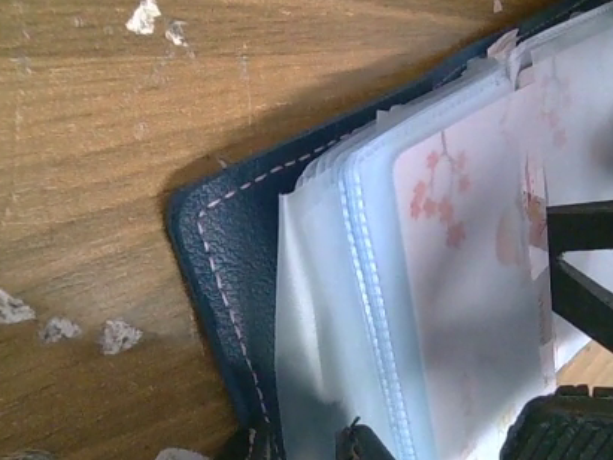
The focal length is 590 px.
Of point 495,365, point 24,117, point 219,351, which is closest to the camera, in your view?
point 24,117

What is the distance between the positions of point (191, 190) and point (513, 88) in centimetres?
7.3

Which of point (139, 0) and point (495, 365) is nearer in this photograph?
point (139, 0)

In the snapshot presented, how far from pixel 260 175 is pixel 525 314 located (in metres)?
0.076

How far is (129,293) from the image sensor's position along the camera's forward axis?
0.253 feet

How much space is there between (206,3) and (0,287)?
0.151ft

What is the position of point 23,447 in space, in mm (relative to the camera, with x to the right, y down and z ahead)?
(-34, 26, 69)

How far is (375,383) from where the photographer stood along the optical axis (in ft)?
0.316

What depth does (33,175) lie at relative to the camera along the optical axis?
6.7 centimetres

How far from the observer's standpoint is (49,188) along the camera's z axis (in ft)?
0.224

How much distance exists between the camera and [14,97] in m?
0.065

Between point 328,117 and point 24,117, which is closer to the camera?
point 24,117

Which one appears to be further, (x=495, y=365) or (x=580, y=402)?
(x=495, y=365)

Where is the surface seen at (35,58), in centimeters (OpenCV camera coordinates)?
(-3.1, -1.9, 6.6)

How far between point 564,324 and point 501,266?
49mm

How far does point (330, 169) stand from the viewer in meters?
0.088

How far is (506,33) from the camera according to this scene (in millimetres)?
137

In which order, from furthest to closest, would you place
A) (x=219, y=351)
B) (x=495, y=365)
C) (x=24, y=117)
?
1. (x=495, y=365)
2. (x=219, y=351)
3. (x=24, y=117)

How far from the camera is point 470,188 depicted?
0.109m

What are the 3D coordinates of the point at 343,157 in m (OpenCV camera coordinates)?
(0.006, -0.011, 0.088)

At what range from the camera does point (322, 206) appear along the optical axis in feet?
0.285

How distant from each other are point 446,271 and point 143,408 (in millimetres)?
57

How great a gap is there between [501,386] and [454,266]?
0.119 ft
